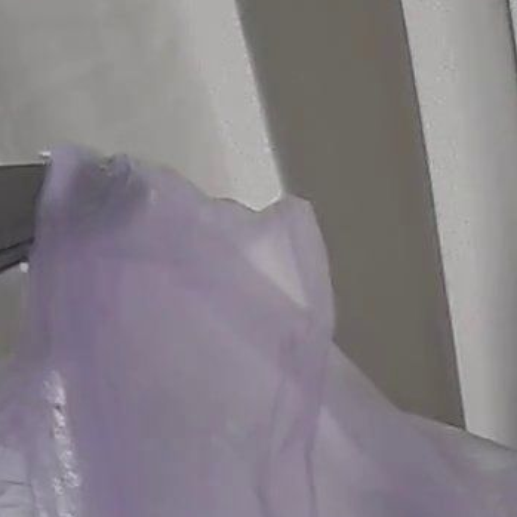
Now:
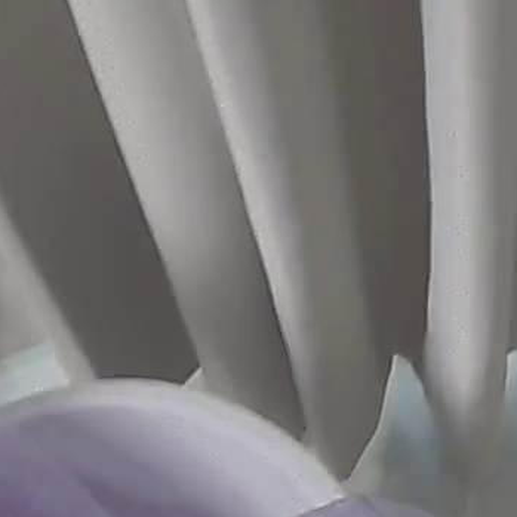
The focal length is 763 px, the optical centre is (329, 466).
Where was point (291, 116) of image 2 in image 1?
out of view
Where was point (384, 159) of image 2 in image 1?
out of view
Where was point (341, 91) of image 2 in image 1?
out of view
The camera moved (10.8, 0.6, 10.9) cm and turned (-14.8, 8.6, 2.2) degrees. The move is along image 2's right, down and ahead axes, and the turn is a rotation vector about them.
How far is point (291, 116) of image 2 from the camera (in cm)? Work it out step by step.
In image 1: out of view, so can't triangulate
Estimated depth ≈ 30.9 cm
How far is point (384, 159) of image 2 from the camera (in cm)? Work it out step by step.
In image 1: out of view, so can't triangulate
Estimated depth ≈ 38.4 cm
